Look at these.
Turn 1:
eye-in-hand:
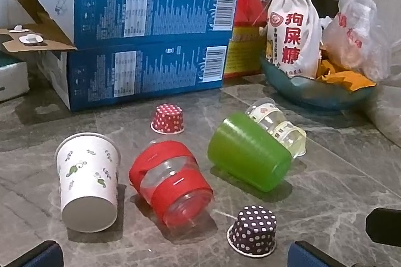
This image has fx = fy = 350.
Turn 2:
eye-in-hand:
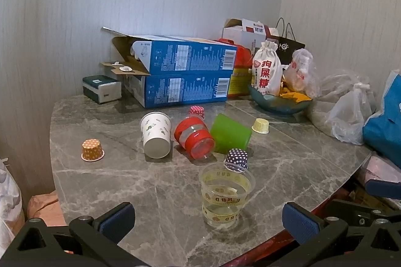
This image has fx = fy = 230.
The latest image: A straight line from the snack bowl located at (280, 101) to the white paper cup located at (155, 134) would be 461 mm long.
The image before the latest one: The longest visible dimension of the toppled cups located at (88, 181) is 103 mm.
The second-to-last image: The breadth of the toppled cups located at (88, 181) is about 58 mm.
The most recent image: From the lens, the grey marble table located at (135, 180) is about 389 mm away.
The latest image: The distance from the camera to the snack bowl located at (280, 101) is 714 mm.
